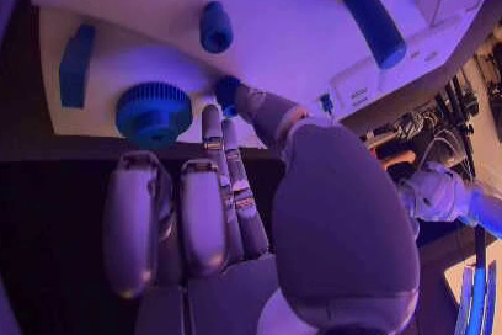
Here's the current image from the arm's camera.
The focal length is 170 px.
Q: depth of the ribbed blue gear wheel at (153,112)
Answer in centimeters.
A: The camera is 9.3 cm from the ribbed blue gear wheel at (153,112).
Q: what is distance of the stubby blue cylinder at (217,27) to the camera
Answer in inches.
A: About 2.0 in from the camera.
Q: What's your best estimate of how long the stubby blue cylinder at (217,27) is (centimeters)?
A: I'd put the stubby blue cylinder at (217,27) at 1.8 cm.
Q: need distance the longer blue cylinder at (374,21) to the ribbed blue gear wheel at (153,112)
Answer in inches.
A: approx 5.3 in
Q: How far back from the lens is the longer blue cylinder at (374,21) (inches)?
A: The longer blue cylinder at (374,21) sits about 2.2 in away.
